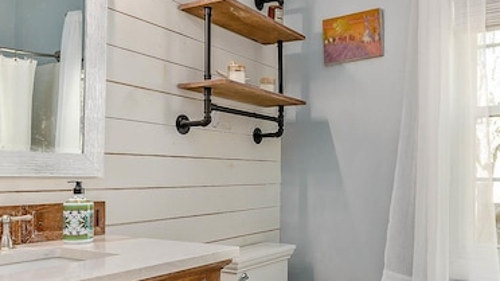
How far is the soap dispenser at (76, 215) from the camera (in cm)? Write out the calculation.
Opposite edges: (78, 181), (78, 241)
Real size: about 17.8 cm
Size in the image = 241 - 181 = 60 px
Focal length: about 480 px
Distance from the camera = focal length * real size / size in the image = 480 * 17.8 / 60 = 142.4 cm
